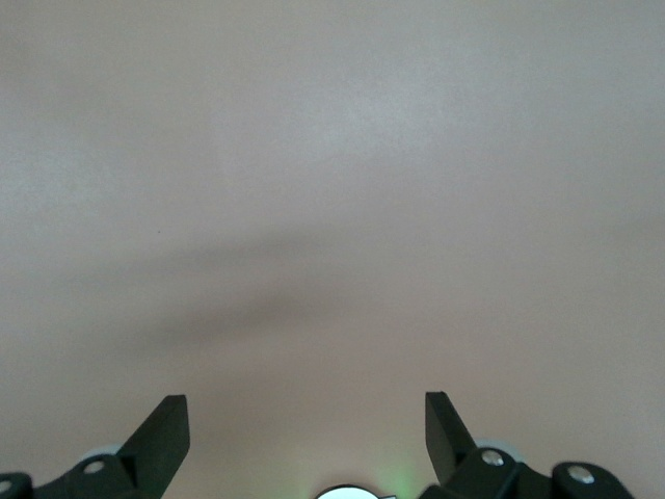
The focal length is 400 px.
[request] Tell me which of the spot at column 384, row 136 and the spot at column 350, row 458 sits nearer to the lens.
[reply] spot at column 384, row 136
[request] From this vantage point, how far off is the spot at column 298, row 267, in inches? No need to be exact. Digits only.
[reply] 24
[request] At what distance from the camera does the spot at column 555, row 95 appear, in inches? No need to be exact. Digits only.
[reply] 23
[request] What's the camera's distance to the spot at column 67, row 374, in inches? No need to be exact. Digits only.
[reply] 25
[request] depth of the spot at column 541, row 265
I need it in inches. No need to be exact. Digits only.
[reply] 25
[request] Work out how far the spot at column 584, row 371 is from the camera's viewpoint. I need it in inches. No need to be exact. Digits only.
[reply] 27
